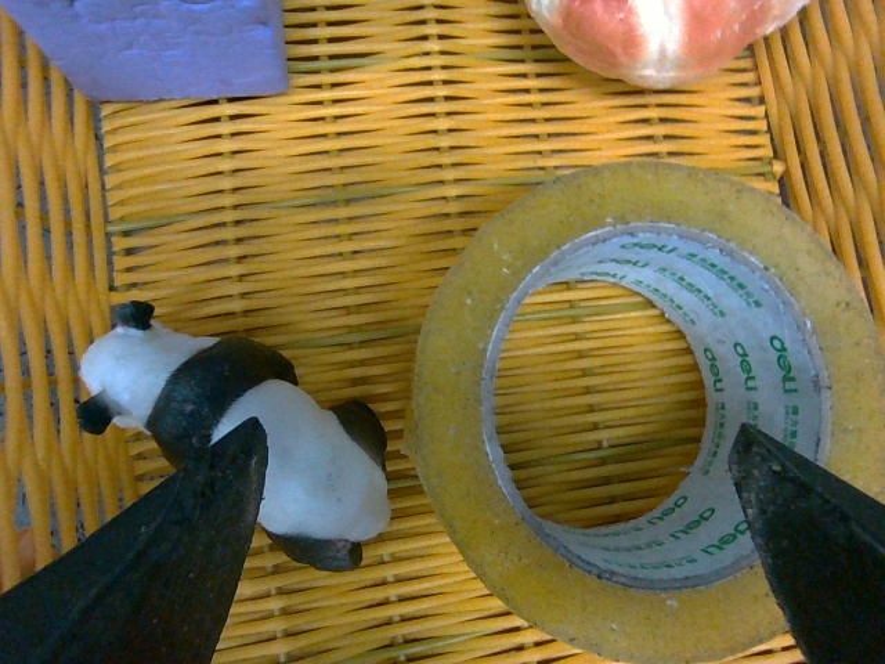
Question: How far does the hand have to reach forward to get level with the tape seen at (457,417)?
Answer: 0.013 m

